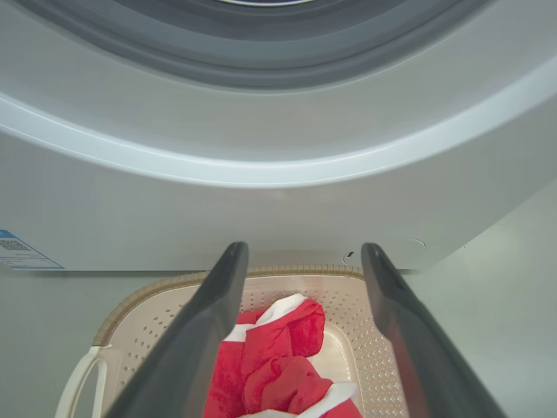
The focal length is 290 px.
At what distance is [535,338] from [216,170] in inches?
20.79

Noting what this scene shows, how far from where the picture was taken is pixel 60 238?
28.9cm

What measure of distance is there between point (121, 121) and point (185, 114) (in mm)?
42

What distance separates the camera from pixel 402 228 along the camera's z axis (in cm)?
29.5

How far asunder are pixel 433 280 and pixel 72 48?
19.25 inches

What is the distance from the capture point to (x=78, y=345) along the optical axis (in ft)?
1.155

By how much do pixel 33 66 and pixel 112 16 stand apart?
0.180 feet

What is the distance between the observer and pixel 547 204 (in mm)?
547

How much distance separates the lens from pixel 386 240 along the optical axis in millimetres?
317

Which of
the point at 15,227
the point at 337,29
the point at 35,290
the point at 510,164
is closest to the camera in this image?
the point at 337,29

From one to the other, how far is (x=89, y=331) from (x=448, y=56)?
451mm

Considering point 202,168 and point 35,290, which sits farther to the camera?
point 35,290

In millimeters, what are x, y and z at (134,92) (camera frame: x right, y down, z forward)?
(-84, -68, 173)

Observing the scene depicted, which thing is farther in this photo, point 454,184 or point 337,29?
point 454,184

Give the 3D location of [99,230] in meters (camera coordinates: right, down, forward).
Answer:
(-0.163, 0.020, 0.277)

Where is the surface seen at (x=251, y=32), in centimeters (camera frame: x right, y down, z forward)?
(-1.4, -9.1, 14.6)

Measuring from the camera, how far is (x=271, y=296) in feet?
0.972

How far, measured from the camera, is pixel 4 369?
13.16 inches

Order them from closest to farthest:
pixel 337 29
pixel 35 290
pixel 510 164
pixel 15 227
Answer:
1. pixel 337 29
2. pixel 510 164
3. pixel 15 227
4. pixel 35 290

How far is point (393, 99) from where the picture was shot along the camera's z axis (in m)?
0.173

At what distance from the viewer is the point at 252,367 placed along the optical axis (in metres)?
0.261

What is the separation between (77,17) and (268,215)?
0.587 feet

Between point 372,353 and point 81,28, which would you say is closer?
point 81,28
